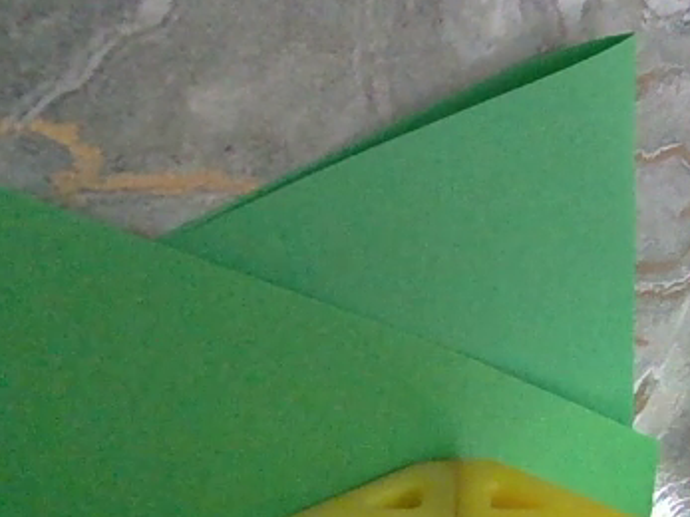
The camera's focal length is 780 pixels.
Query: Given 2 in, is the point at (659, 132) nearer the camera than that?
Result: No
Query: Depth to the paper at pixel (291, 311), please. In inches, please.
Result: About 2.7 in
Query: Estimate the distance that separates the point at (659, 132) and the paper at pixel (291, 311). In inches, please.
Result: About 2.5 in
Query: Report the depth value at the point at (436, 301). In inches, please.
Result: About 3.2 in
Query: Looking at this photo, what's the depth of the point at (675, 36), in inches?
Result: About 3.9 in
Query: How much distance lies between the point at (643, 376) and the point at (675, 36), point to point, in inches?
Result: About 2.1 in
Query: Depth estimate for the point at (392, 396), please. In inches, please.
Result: About 3.1 in
